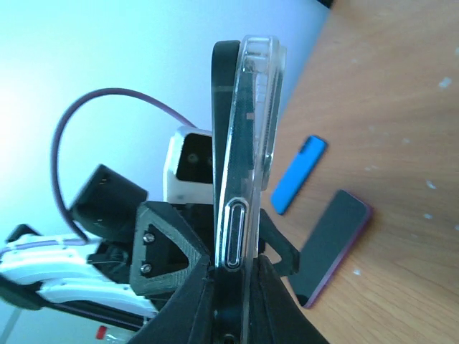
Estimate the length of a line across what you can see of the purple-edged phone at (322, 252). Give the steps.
True span ≈ 14.3 cm
Edge pixels: (296, 293), (357, 198)
Span in the image = √((357 − 296)² + (293 − 198)²) = 113 px
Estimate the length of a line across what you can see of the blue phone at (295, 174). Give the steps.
True span ≈ 14.6 cm
Edge pixels: (274, 208), (320, 138)
Span in the image = √((320 − 274)² + (208 − 138)²) = 84 px
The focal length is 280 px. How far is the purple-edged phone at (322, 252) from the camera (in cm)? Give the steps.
Distance from the camera = focal length × true span ÷ span in the image = 280 × 14.3 ÷ 113 = 35.4 cm
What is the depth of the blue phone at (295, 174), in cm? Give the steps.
Distance from the camera = focal length × true span ÷ span in the image = 280 × 14.6 ÷ 84 = 48.7 cm
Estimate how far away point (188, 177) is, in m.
0.23
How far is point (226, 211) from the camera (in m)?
0.08
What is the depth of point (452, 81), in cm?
29.1
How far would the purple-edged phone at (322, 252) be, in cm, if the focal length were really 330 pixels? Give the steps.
Distance from the camera = focal length × true span ÷ span in the image = 330 × 14.3 ÷ 113 = 41.8 cm
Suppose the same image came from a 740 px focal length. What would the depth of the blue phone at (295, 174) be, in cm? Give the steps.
Distance from the camera = focal length × true span ÷ span in the image = 740 × 14.6 ÷ 84 = 128.6 cm
